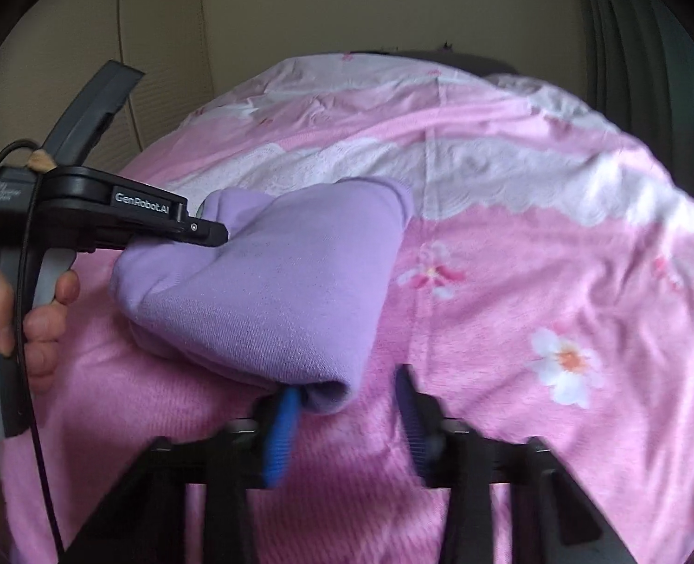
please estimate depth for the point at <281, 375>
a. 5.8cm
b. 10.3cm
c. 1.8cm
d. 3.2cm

b. 10.3cm

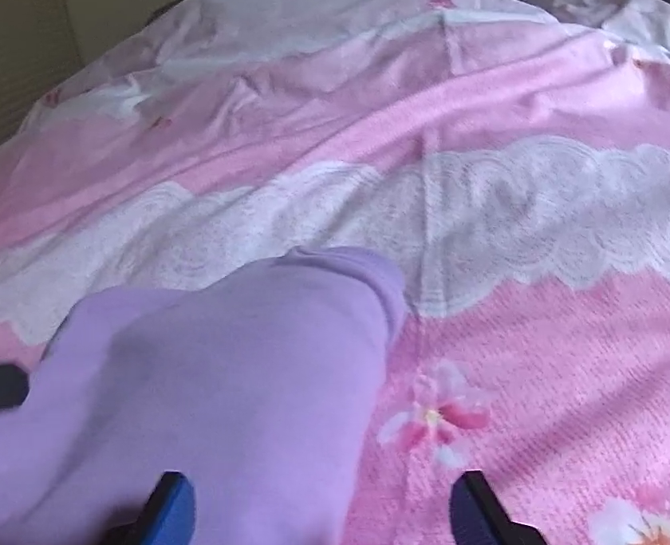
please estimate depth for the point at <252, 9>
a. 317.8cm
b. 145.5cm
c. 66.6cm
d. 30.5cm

c. 66.6cm

